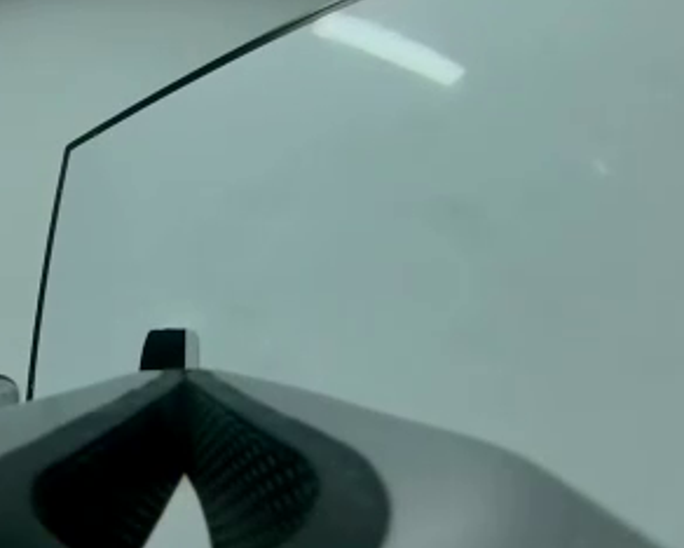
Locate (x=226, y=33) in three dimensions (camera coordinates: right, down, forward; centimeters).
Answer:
(-38.0, -91.3, 110.6)

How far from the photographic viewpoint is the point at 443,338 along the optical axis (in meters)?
0.296

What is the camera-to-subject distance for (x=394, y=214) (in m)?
0.323

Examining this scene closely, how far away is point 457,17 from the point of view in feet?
1.091

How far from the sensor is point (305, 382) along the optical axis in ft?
1.036

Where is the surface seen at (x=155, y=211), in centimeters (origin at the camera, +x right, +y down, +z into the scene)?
(-22.8, -7.3, 39.6)

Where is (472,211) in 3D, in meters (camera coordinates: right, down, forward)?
(0.108, -0.047, 0.306)

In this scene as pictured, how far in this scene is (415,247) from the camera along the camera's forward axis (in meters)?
0.313

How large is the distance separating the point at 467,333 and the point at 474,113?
0.186 m

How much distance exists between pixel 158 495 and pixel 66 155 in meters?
0.655

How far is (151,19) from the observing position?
0.992 meters

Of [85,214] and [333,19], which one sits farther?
[85,214]

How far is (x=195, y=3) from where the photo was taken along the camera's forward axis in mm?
1086

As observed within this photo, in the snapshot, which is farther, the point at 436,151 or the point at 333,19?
the point at 333,19

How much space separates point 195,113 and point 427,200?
1.032 ft

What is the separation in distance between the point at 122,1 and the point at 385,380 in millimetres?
1595

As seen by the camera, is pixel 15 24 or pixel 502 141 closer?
pixel 502 141

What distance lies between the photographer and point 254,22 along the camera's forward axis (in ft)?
3.832

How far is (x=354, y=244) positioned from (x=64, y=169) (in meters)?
0.541

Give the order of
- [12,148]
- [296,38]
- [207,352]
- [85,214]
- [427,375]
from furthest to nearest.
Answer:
[12,148]
[85,214]
[296,38]
[207,352]
[427,375]

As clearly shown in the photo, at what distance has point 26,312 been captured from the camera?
70.6cm

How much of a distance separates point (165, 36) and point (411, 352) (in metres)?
1.344

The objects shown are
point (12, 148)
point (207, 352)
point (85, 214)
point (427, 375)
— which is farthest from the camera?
point (12, 148)
